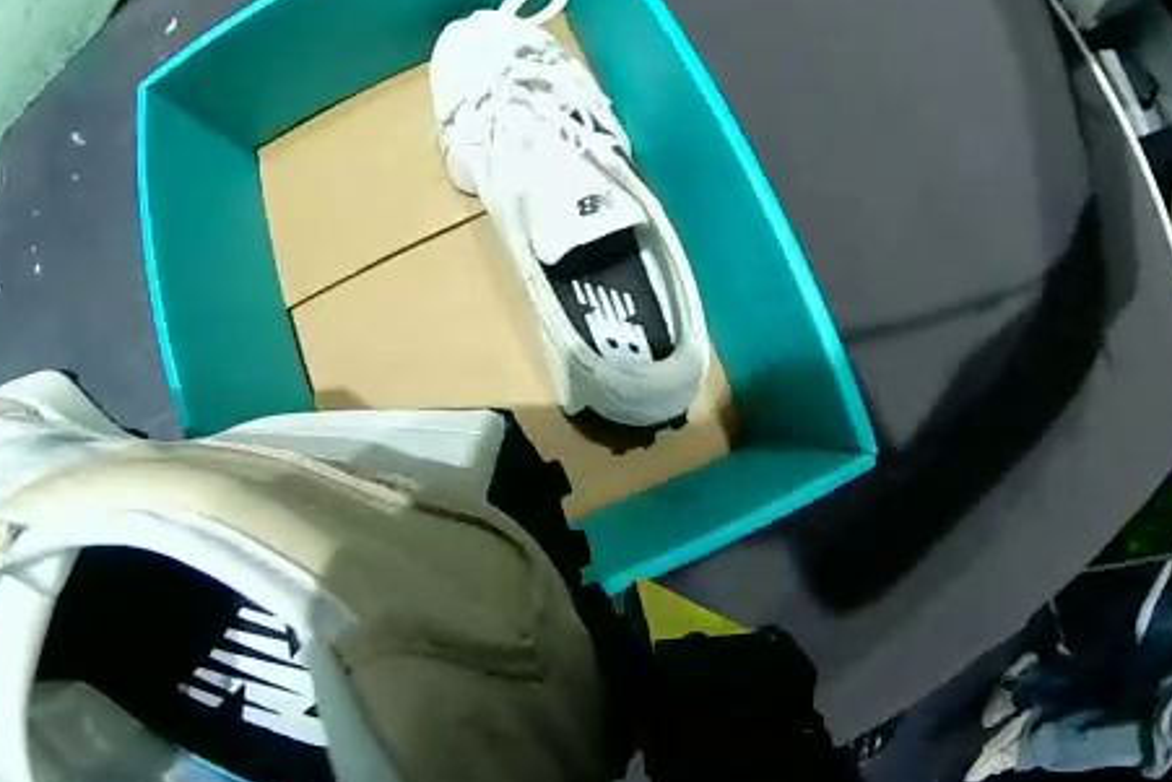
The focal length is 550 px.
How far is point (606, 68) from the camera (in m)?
0.327
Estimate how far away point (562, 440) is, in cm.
35.2
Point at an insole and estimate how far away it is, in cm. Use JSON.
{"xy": [606, 292], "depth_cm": 31.0}
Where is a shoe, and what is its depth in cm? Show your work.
Position in the image: (536, 144)
Edges: (506, 244), (643, 182)
Size in the image = √((643 - 506)² + (244 - 182)²) = 150 px
Physical size ≈ 7.4 cm
Depth = focal length · physical size / size in the image = 550 · 7.4 / 150 = 27.1 cm
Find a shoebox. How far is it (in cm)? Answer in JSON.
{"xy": [323, 274], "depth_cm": 34.6}
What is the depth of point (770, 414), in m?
0.307
